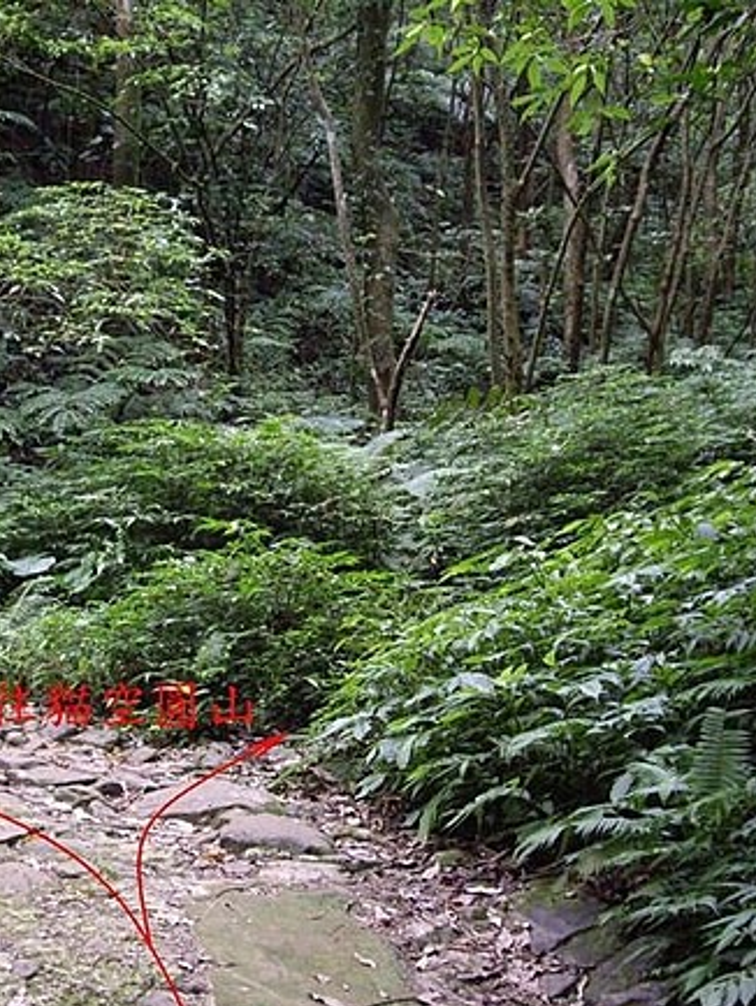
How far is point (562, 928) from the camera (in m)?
3.379
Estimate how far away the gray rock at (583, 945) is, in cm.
323.8
